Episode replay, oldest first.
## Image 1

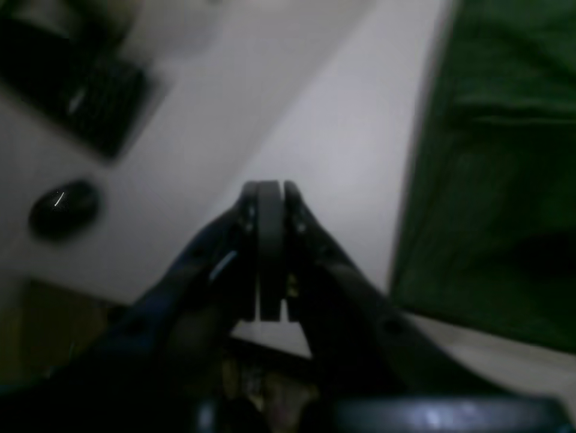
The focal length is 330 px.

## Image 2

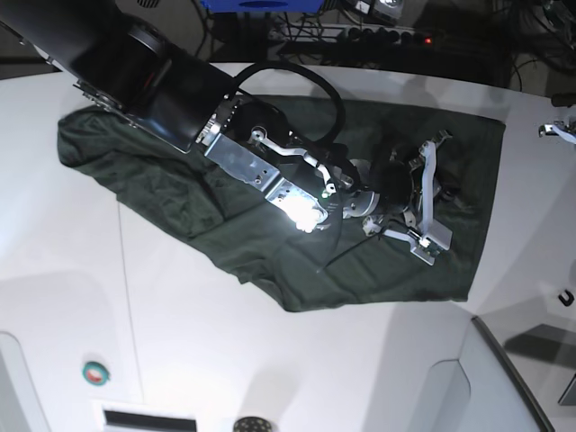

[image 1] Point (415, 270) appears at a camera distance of 26.6 cm.
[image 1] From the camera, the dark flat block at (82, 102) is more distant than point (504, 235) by 18.7 cm.
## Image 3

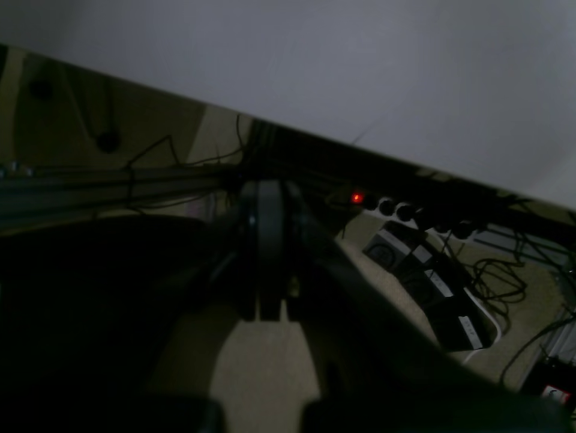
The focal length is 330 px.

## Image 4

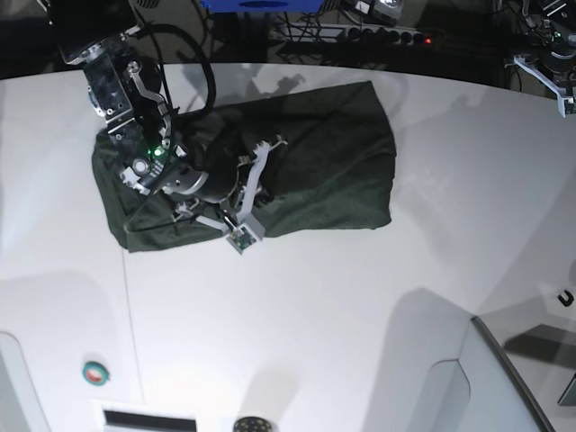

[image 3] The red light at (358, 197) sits 80.6 cm from the camera.
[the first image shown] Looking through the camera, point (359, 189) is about 29.9 cm away.
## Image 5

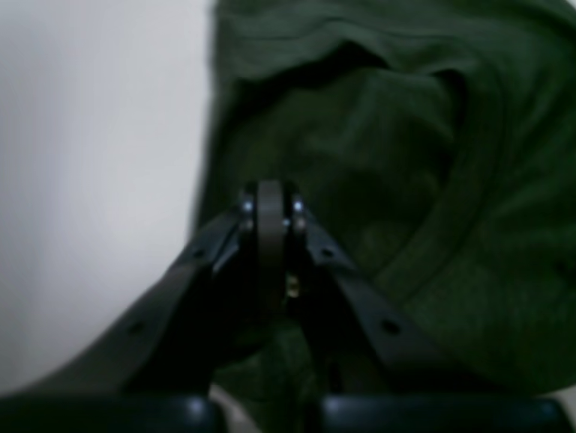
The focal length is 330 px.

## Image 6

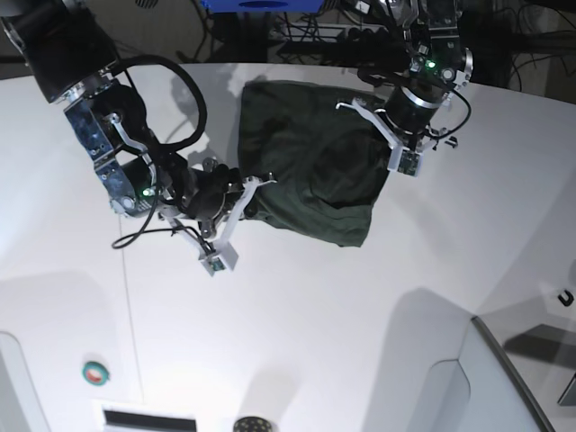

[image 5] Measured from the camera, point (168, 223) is 18.5 cm away.
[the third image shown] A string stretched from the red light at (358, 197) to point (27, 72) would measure 132.3 cm.
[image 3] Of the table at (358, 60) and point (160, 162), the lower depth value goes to the table at (358, 60).
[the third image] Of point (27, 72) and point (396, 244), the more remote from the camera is point (27, 72).
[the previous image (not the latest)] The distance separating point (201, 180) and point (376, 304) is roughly 14.4 cm.
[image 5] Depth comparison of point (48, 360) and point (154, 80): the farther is point (154, 80).
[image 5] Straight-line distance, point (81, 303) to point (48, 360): 3.5 cm.
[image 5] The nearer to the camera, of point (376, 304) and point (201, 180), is point (376, 304).
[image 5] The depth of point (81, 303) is 17.7 cm.
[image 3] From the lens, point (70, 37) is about 22.6 cm away.
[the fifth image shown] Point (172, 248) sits 18.3 cm from the camera.
